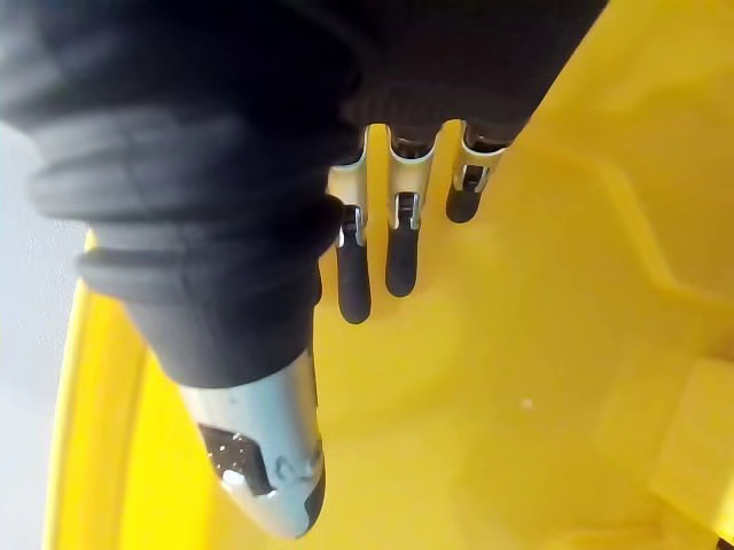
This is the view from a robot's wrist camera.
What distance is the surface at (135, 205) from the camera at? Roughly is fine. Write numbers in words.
Five centimetres
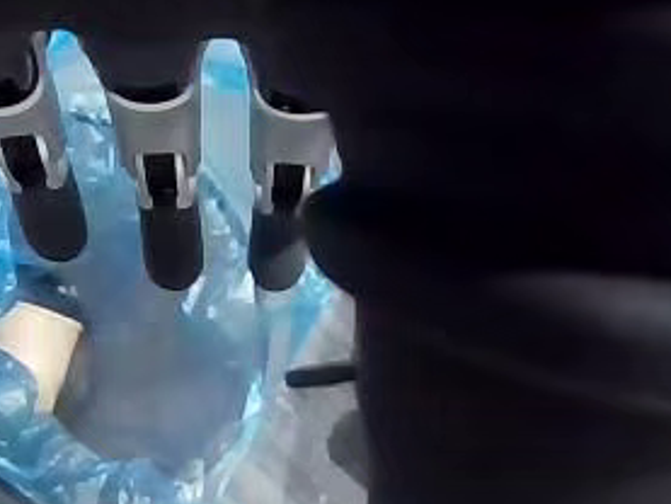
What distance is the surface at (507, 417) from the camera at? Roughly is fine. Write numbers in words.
Six centimetres
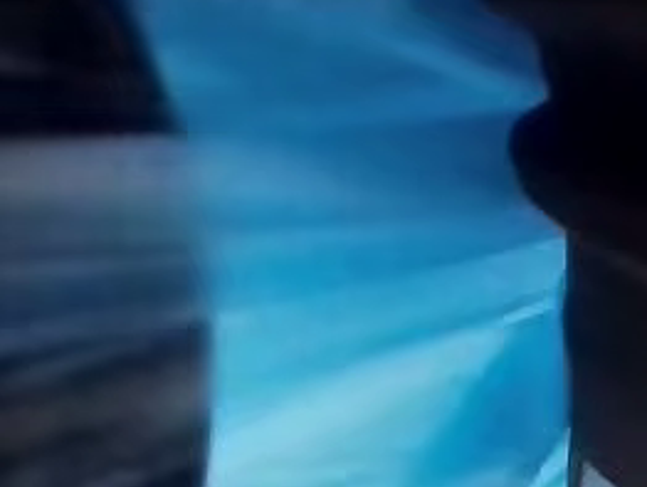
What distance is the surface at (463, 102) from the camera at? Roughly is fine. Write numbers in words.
Twelve centimetres
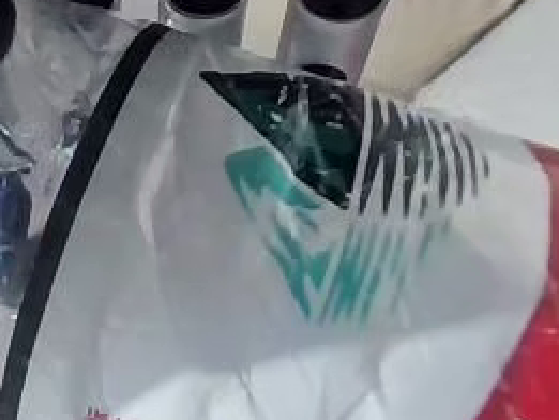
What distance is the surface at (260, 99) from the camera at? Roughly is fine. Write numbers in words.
Nine centimetres
